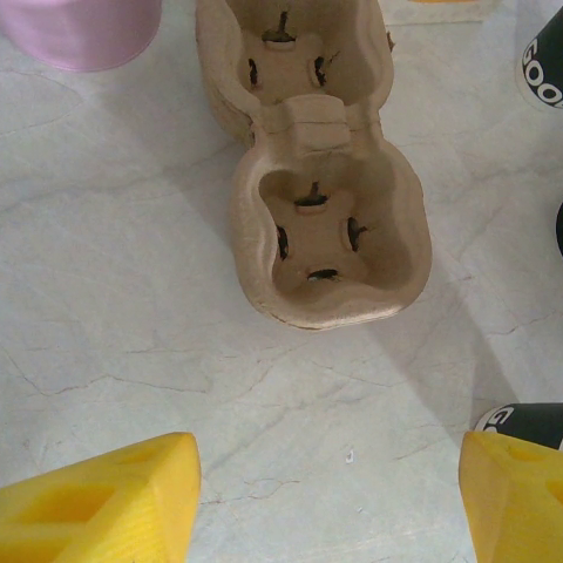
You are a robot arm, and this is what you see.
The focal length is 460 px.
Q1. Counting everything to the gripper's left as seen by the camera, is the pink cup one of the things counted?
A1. yes

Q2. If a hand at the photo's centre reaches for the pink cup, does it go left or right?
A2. left

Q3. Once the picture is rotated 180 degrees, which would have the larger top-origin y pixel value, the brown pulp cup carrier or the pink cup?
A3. the pink cup

